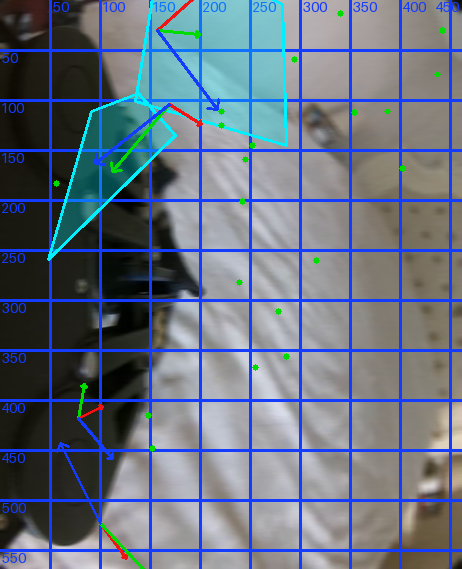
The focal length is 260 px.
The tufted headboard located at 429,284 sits 1132 millimeters from the camera.
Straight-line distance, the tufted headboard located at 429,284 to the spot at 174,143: 1409 millimeters.
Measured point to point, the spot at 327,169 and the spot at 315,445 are 1100 millimeters apart.
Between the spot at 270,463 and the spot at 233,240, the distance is 347 millimeters.
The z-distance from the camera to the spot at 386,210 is 1338 millimeters.
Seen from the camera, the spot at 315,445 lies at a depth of 379 millimeters.
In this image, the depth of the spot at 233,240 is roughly 429 millimeters.
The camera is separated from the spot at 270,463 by 305 millimeters.
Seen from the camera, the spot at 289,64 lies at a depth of 1208 millimeters.
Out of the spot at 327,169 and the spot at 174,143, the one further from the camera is the spot at 327,169.
